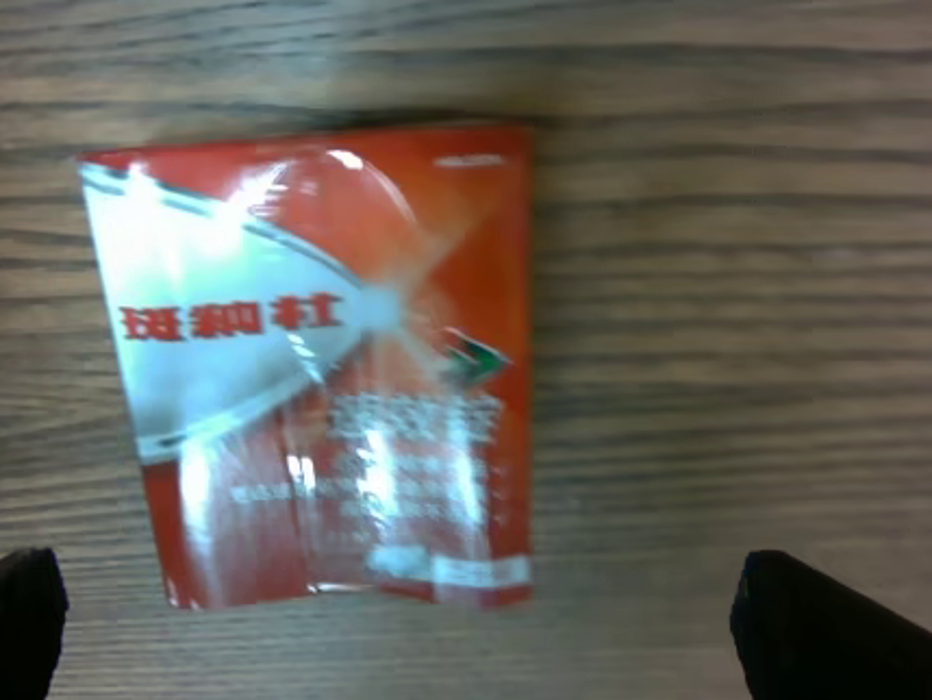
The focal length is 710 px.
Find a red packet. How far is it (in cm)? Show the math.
Pixel: (316, 257)
Edge pixels: (122, 369), (528, 365)
Size in pixels = √((528 - 122)² + (369 - 365)²) = 406 px
Actual size ≈ 6.8 cm
Distance = focal length · actual size / size in pixels = 710 · 6.8 / 406 = 11.9 cm
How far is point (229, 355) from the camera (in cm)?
11.7
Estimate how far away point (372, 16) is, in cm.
12.6
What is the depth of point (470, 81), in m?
0.129
